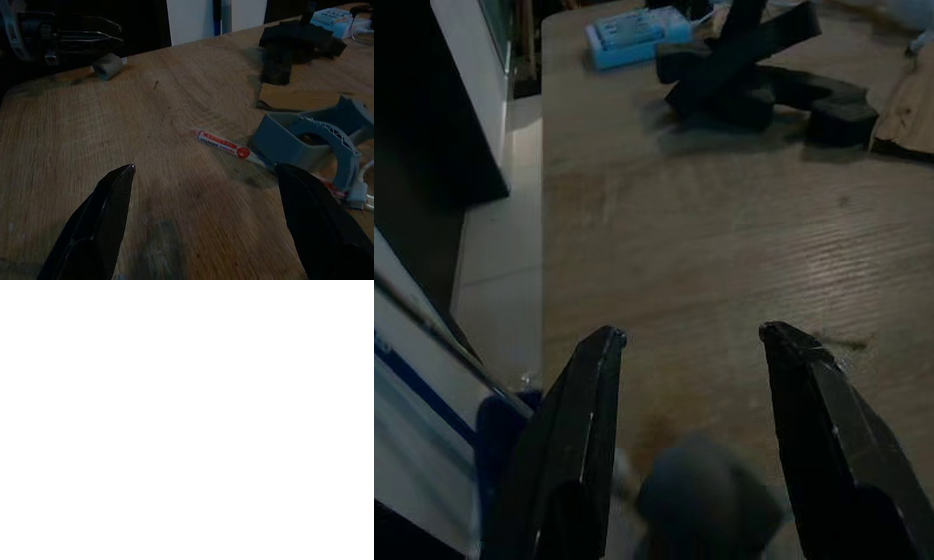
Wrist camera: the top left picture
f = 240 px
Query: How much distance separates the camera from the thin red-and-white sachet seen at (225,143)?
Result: The depth is 21.2 centimetres.
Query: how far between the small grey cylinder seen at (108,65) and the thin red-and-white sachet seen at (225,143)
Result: Estimated: 20.3 centimetres.
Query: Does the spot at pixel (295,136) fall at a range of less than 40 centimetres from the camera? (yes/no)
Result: yes
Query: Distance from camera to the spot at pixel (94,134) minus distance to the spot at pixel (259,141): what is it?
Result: 5.1 centimetres farther.
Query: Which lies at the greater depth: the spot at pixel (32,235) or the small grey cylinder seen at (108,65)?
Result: My answer is the small grey cylinder seen at (108,65).
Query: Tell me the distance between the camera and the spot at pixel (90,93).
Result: I'd estimate 30.0 centimetres.
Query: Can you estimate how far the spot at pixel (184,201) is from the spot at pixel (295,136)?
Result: approx 9.7 centimetres
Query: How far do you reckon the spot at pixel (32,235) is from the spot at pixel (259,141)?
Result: Straight line: 17.9 centimetres.
